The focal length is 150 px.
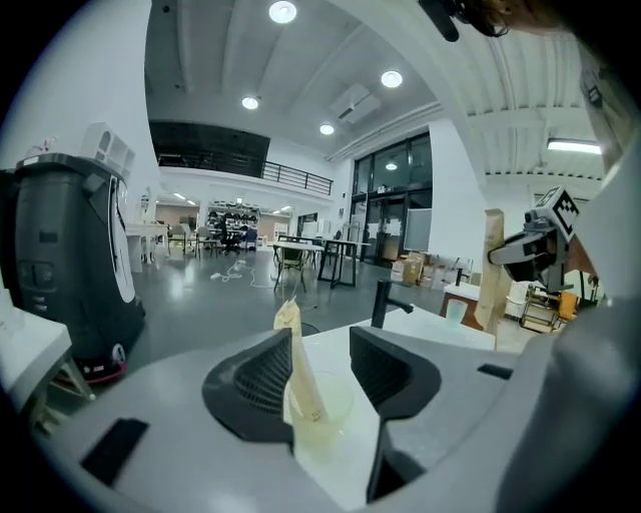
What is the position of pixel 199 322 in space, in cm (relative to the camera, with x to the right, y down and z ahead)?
(-102.9, 56.8, 100.8)

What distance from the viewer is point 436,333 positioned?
17.31 inches

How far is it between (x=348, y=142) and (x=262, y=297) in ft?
23.365

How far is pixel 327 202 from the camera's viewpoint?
6850mm

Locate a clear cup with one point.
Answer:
(326, 397)

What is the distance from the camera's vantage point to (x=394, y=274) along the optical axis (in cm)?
339.8

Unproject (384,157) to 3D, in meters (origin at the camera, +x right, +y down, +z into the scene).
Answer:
(2.393, -3.754, 5.026)

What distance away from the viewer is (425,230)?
3.864 metres

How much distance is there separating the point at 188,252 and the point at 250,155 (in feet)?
15.182

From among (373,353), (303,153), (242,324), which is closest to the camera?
(373,353)

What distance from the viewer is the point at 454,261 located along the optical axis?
261.7 centimetres

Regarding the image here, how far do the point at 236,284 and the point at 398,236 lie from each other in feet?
15.199

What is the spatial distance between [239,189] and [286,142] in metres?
2.973

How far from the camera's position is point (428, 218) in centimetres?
378.5

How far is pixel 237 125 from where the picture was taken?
447.6cm

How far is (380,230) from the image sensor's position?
5167 mm

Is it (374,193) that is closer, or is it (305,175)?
(374,193)

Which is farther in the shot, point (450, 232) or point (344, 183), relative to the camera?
point (344, 183)
